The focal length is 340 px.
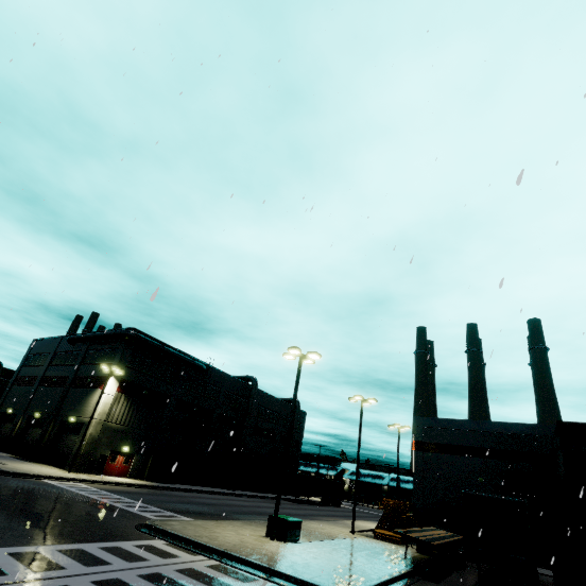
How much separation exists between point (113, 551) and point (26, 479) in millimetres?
18579

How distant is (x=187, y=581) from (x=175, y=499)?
2117 centimetres

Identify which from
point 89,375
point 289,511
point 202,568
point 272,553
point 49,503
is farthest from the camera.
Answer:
point 89,375

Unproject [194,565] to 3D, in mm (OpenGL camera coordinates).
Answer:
(-3387, -9497, -11252)

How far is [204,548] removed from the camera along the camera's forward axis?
13.1 meters

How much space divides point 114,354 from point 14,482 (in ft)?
57.3

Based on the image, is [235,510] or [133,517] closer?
[133,517]

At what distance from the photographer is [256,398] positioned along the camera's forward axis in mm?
54373

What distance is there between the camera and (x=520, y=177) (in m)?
2.47

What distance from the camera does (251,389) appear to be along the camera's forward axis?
52.0 metres

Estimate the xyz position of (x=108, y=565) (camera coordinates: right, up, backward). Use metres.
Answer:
(-5.52, -8.26, -9.79)

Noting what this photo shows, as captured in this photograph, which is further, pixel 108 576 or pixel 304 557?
pixel 304 557

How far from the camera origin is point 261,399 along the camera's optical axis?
2197 inches

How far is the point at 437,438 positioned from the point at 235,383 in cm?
2912

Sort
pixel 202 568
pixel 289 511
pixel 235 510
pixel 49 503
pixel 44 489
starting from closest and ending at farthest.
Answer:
pixel 202 568 → pixel 49 503 → pixel 44 489 → pixel 235 510 → pixel 289 511

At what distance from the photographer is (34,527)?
485 inches

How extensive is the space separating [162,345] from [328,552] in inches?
1176

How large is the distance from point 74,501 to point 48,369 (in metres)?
32.0

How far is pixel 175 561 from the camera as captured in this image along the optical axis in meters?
11.3

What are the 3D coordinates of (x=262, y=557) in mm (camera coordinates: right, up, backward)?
(-1182, -10449, -12730)

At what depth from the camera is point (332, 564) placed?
45.2 ft

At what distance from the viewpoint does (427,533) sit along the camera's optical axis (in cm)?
1918

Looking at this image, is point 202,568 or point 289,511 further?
point 289,511
